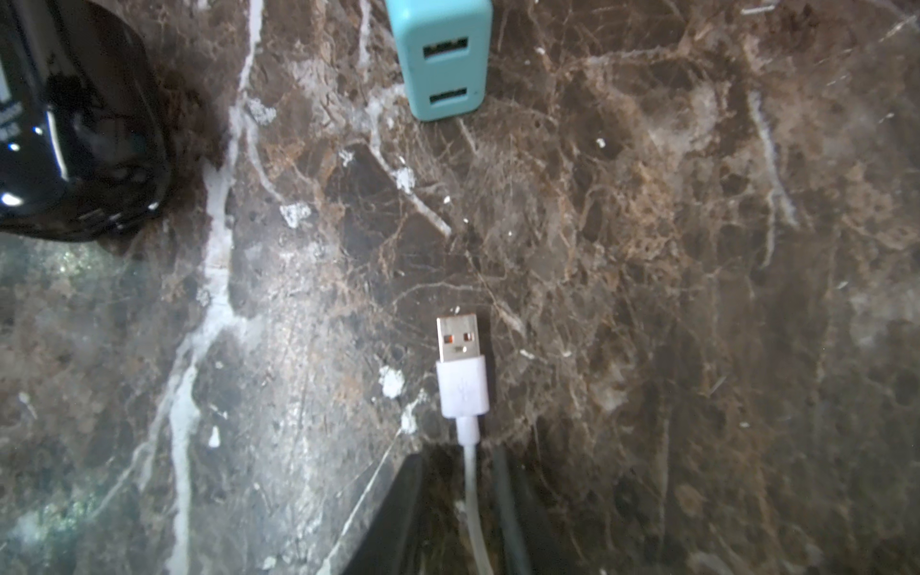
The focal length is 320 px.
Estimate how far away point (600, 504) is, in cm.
9.7
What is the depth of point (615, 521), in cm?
9.7
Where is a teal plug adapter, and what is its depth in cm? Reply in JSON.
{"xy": [442, 30], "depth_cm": 8.3}
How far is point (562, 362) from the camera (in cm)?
10.4
